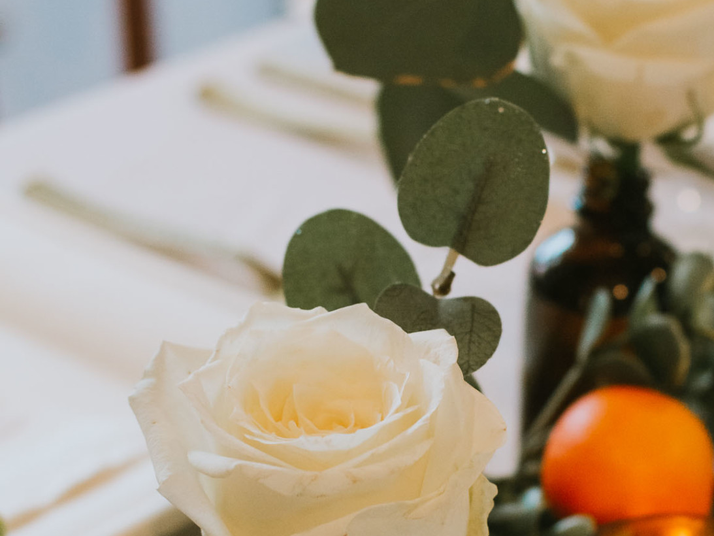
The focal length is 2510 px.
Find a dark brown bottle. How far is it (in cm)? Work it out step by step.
Position in the image: (589, 269)
Endpoints: (522, 430), (639, 165)
Apparent size = √((639 − 522)² + (430 − 165)²) = 290 px
Actual size ≈ 8.5 cm
Distance from the camera = focal length × actual size ÷ apparent size = 2510 × 8.5 ÷ 290 = 73.6 cm
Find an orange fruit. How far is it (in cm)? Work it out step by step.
Position in the image: (629, 457)
Endpoints: (544, 457), (713, 458)
Apparent size = √((713 − 544)² + (458 − 457)²) = 169 px
Actual size ≈ 4.6 cm
Distance from the camera = focal length × actual size ÷ apparent size = 2510 × 4.6 ÷ 169 = 68.3 cm
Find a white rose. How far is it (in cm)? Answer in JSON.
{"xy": [323, 467], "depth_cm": 50.7}
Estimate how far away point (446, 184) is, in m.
0.571
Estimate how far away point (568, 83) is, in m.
0.690
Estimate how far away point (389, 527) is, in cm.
51.3
